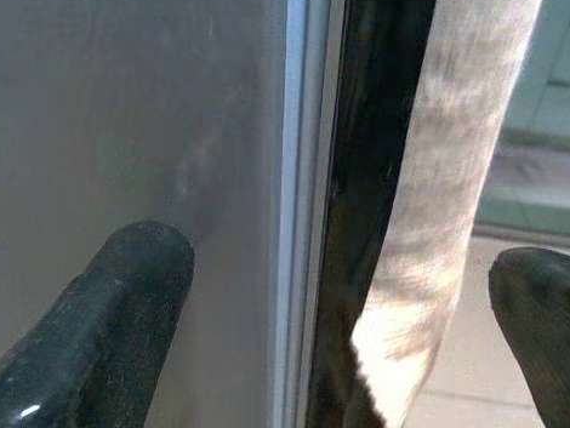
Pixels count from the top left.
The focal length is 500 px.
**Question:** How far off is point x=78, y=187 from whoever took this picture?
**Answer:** about 108 millimetres

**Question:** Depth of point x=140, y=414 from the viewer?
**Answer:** about 79 millimetres

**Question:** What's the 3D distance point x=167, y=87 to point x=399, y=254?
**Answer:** about 63 millimetres

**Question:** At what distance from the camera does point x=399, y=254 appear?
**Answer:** about 116 millimetres

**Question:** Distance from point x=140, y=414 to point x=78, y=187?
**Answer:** about 51 millimetres

